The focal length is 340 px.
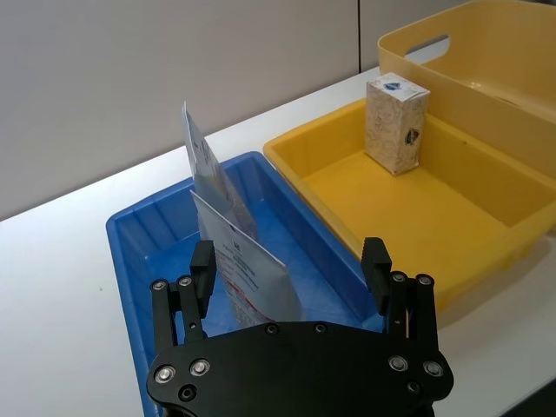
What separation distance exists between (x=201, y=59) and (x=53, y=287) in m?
0.355

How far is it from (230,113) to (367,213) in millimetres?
305

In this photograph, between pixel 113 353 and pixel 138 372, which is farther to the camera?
pixel 113 353

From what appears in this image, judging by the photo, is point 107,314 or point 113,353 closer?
point 113,353

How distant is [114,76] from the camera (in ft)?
1.462

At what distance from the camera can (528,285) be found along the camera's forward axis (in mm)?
309

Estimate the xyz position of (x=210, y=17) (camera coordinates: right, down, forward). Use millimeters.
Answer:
(-91, -263, 464)

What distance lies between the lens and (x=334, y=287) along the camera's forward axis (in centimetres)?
32.4

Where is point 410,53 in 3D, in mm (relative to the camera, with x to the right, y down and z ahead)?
(284, -333, 722)

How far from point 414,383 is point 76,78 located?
0.488m

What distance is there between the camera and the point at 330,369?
10.6 centimetres

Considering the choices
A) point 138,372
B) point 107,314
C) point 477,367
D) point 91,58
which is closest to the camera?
point 138,372

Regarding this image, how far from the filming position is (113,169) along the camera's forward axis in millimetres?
521

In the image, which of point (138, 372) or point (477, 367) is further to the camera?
point (477, 367)

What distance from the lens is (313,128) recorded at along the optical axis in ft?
1.333

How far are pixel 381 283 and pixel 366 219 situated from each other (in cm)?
23.3

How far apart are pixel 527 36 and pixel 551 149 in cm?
24.5

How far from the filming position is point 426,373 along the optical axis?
0.341 feet

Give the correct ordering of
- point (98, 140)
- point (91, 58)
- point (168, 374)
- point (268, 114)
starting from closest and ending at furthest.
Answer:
point (168, 374) < point (91, 58) < point (98, 140) < point (268, 114)

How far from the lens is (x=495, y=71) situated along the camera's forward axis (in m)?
0.477

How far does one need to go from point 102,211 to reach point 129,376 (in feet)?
0.783

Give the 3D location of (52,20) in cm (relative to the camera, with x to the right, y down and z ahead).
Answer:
(-25.4, -21.4, 38.2)

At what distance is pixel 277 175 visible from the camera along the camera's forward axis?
35.8 cm
